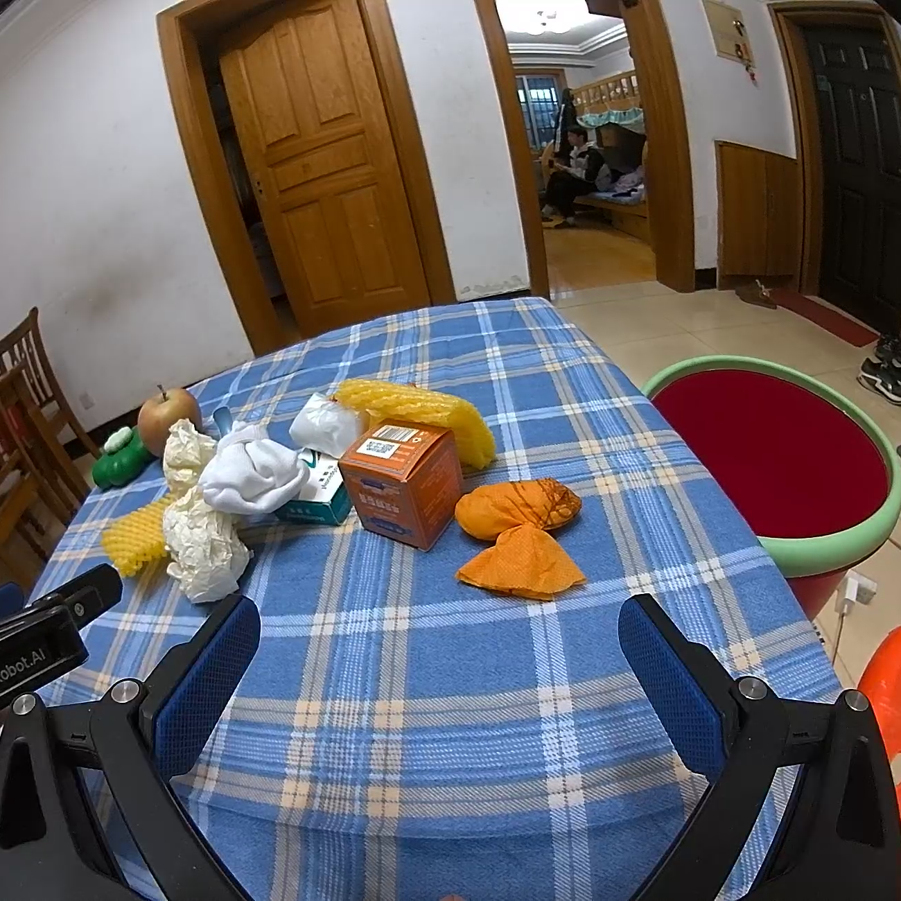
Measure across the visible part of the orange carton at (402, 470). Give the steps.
Actual span ≈ 6.2 cm
Endpoints: (381, 534), (419, 425)
Apparent span = √((419 - 381)² + (534 - 425)²) = 115 px
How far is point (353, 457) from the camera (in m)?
0.210
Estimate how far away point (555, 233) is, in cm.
347.2
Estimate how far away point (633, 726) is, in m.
0.130
